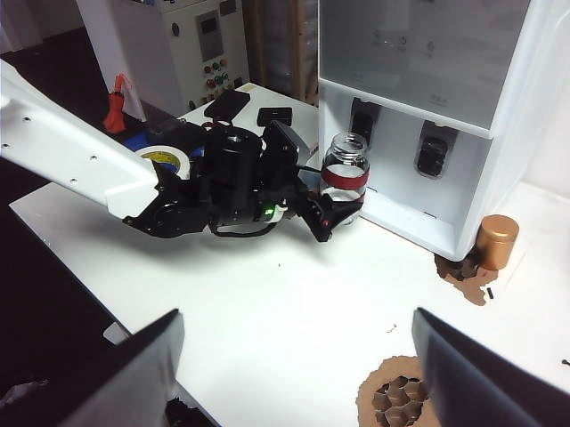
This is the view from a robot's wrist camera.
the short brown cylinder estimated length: 78 mm
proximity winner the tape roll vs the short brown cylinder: the short brown cylinder
